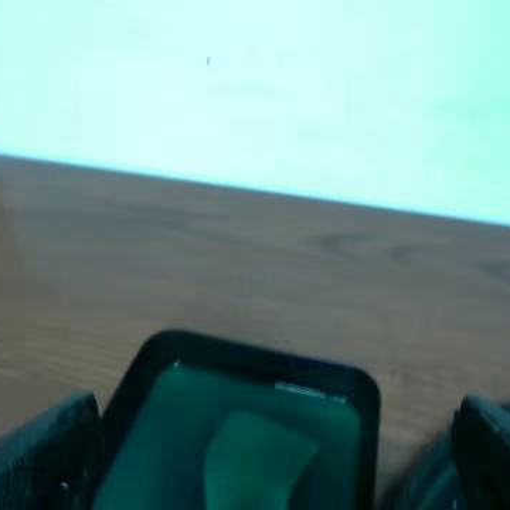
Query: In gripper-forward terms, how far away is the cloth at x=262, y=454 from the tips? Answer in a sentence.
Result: The along-axis distance from the fingertips to the cloth at x=262, y=454 works out to 148 mm.
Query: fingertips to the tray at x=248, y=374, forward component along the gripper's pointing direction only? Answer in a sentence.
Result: Only counting the approach direction, the tray at x=248, y=374 is forward of the fingertip plane by 231 mm.
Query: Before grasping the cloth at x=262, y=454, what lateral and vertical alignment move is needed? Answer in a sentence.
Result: The end effector points straight at the cloth at x=262, y=454 after shifting 10 mm to the left and 184 mm down.
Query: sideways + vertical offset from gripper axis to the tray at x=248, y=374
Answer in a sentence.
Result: Aligning the claw with the tray at x=248, y=374 in gripper coordinates takes 25 mm to the left and 186 mm down.
